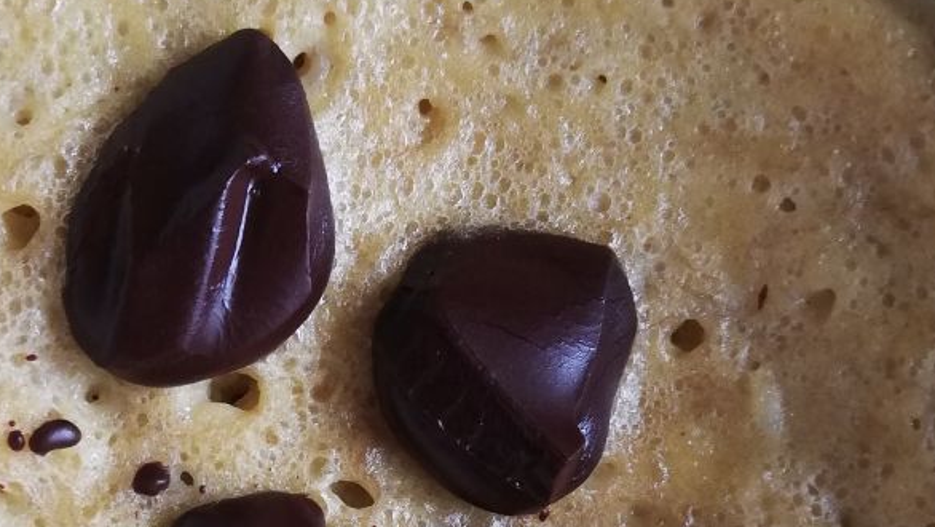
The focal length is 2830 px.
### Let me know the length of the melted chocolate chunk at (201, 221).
2.1 cm

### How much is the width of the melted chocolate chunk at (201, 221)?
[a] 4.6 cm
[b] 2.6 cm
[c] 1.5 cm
c

